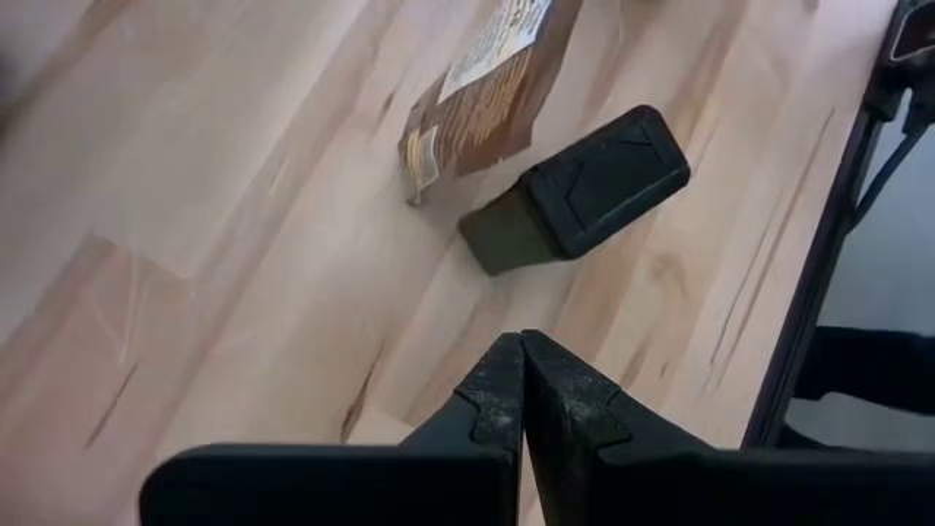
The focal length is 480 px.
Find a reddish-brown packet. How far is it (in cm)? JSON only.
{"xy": [490, 81], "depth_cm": 13.7}
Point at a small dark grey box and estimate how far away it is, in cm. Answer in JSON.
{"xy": [576, 193], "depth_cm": 14.6}
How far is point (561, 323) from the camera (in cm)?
23.1
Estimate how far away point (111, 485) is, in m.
0.178
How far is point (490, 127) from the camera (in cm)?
12.4
